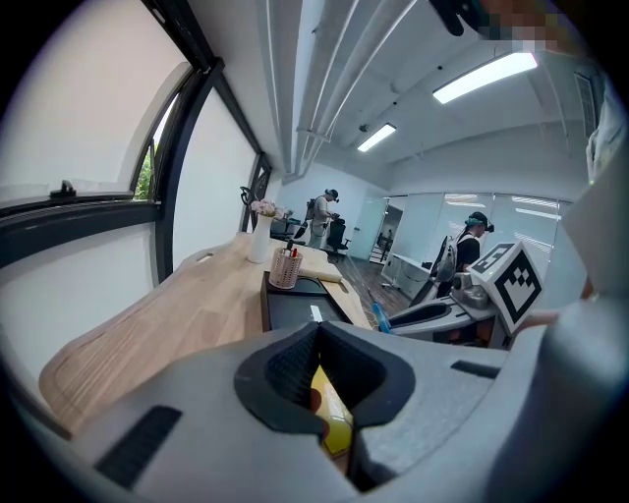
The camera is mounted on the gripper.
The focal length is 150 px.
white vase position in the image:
[258, 236]
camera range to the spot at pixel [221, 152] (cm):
105.8
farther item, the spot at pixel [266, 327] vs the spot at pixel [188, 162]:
spot at pixel [188, 162]
